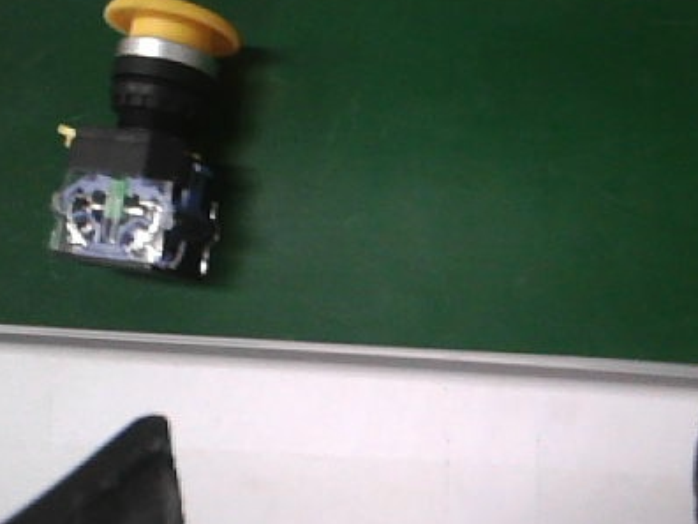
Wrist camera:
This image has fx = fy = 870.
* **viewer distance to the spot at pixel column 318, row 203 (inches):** 10.3
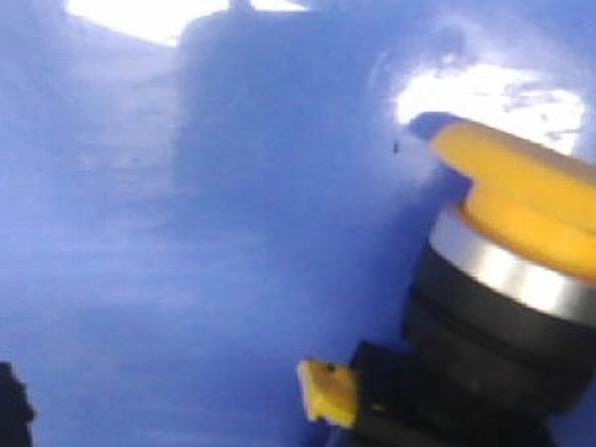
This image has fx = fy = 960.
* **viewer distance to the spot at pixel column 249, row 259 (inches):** 6.2
